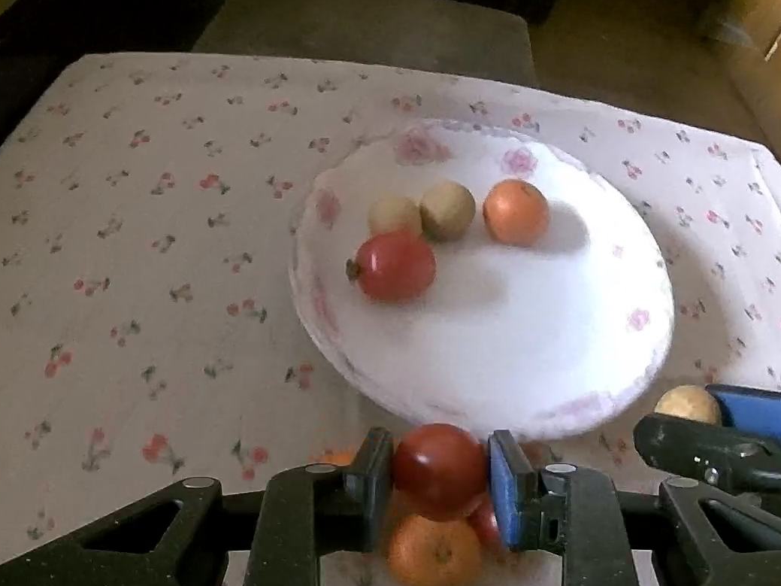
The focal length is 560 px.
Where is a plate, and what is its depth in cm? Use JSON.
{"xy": [627, 378], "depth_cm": 23.6}
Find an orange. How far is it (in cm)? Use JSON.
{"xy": [516, 211], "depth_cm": 27.8}
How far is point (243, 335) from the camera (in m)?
0.241
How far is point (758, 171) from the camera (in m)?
0.397
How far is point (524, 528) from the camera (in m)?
0.104
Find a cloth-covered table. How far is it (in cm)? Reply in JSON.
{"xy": [71, 287], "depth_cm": 23.1}
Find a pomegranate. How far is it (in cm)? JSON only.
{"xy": [395, 267], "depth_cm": 24.3}
